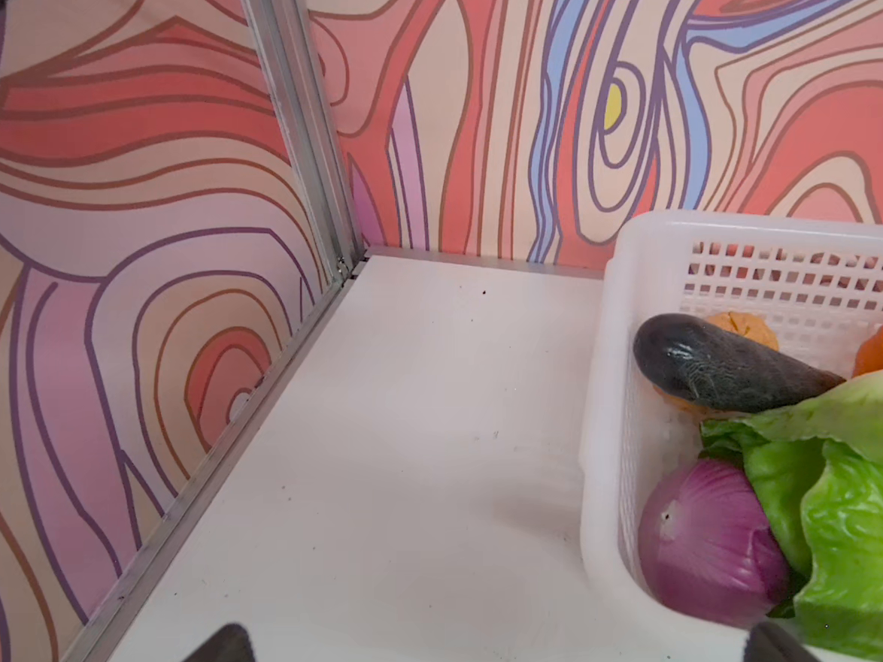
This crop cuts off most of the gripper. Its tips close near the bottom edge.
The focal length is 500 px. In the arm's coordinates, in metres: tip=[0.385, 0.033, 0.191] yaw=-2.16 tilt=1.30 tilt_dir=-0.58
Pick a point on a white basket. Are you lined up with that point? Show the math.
White basket: pixel (826, 277)
Going straight down, the gripper lands: below the image
Error right in the image ≈ 0.222 m
Error up in the image ≈ 0.251 m
Image right, in the arm's axes = (cos(yaw), sin(yaw)) = (cos(-2.16), sin(-2.16)) = (-0.556, -0.831)
Image up, in the arm's axes = (-sin(yaw), cos(yaw)) = (0.831, -0.556)
Move = error right * image right + error up * image up = 0.222 * (-0.556, -0.831) + 0.251 * (0.831, -0.556) = (0.085, -0.324) m
New position = tip + move = (0.385, 0.033) + (0.085, -0.324) = (0.470, -0.291) m
Distance to move = sqrt(0.085^2 + (-0.324)^2) = 0.335 m
Lined up (within 0.02 m)? 0.335 >= 0.02, so no
